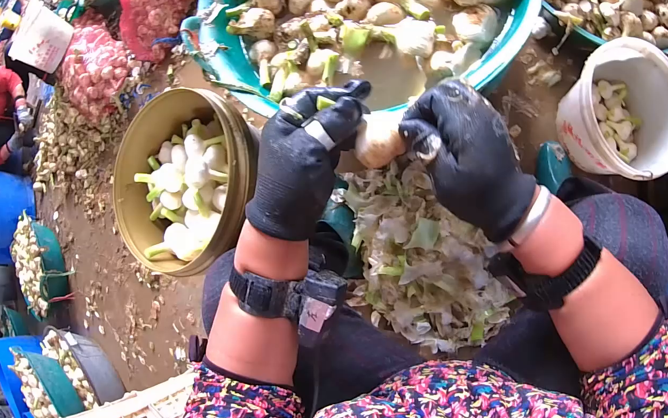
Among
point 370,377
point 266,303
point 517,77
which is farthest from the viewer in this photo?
point 517,77

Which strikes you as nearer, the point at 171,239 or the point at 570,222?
the point at 570,222

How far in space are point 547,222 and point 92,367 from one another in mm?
1383

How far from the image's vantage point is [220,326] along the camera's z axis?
10.98 inches

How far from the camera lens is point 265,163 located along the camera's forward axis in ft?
0.845

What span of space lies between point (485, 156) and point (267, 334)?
0.742ft

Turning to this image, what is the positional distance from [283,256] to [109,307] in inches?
45.91

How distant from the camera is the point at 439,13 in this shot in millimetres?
387

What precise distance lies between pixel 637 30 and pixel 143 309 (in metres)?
1.584

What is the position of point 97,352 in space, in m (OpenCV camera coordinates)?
(-0.937, 0.596, 0.954)

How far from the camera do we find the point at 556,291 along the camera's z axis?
199 millimetres

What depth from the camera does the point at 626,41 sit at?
366mm

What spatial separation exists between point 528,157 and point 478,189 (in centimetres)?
55.2

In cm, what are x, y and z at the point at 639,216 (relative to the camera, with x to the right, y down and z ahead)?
(29.4, 2.0, 21.7)

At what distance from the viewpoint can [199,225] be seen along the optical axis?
55.4 cm

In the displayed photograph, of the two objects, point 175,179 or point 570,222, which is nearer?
point 570,222

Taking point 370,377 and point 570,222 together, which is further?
point 370,377

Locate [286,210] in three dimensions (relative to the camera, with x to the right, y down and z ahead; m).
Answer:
(-0.037, 0.001, 0.256)

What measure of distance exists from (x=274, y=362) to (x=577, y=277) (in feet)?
0.855

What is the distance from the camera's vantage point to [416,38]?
37.7cm

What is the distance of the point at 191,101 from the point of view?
0.556 meters

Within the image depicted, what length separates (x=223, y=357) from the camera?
0.269 m

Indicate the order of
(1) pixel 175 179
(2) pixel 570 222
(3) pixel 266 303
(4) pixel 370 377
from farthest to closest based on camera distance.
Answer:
(1) pixel 175 179 > (4) pixel 370 377 > (3) pixel 266 303 > (2) pixel 570 222
